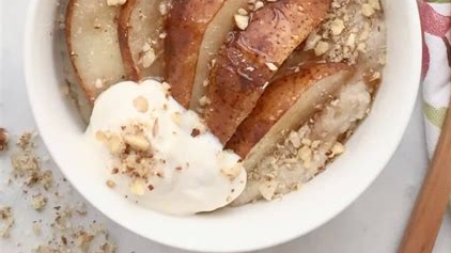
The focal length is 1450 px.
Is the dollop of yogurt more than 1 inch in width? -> yes
